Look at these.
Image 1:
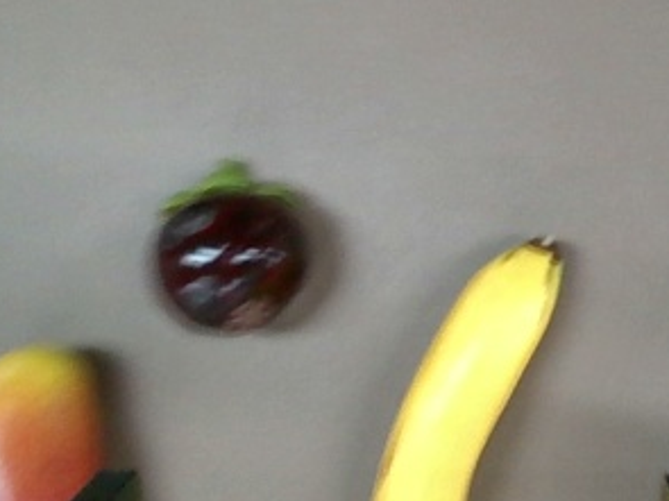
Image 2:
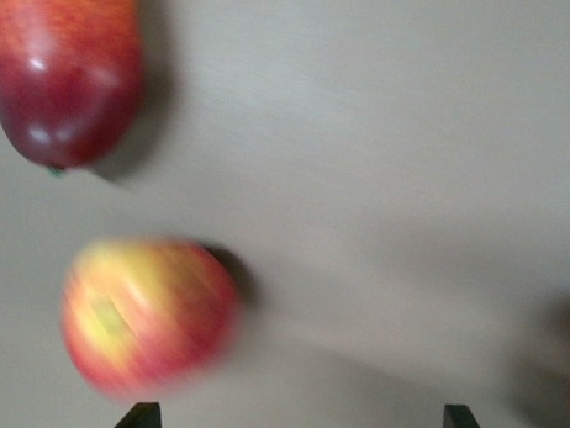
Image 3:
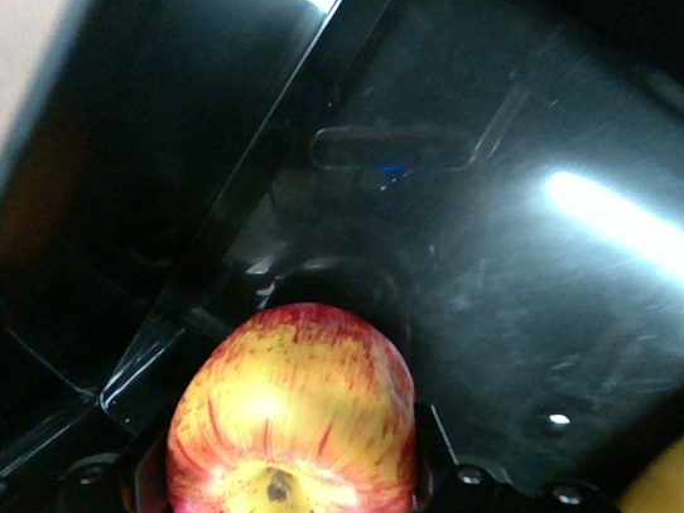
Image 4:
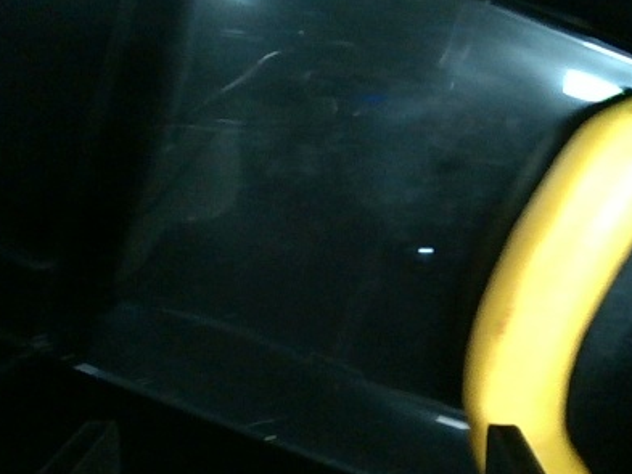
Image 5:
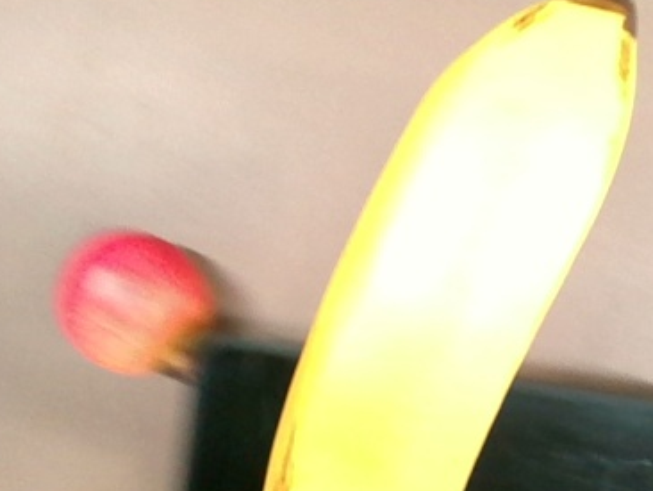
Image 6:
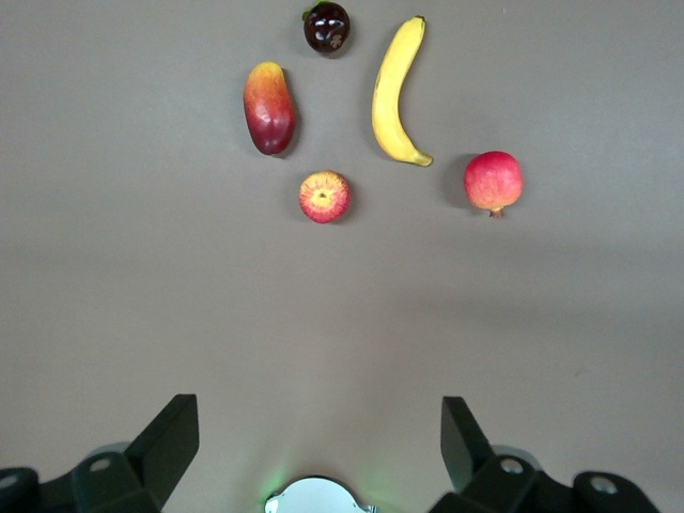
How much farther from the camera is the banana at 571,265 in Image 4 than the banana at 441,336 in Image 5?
113 millimetres

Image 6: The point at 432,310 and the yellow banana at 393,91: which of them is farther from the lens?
the point at 432,310

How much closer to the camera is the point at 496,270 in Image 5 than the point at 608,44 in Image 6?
436 millimetres

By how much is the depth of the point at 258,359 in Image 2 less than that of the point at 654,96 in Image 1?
85 millimetres

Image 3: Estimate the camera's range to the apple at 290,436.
~117 millimetres

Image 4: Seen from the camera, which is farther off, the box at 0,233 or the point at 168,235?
the point at 168,235

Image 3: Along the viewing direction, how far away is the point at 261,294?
~183 millimetres

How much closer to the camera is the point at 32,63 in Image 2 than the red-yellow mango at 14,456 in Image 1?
150 millimetres

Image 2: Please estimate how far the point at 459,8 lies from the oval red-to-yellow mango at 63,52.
~167 millimetres

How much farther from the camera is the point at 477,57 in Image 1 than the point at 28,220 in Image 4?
110 millimetres

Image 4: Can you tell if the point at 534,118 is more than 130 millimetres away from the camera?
yes

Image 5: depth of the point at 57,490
~434 millimetres

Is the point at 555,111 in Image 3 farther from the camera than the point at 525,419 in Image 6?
no

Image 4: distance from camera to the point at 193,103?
~261 millimetres

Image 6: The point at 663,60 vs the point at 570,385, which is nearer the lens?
the point at 663,60

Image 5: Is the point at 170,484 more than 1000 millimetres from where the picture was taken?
no

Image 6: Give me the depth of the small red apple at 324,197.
~554 millimetres

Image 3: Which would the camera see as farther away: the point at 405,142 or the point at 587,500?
the point at 405,142

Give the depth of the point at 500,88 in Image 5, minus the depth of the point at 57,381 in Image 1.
-257 millimetres

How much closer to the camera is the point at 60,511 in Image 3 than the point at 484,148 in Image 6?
485 millimetres

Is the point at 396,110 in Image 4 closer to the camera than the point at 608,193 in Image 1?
yes

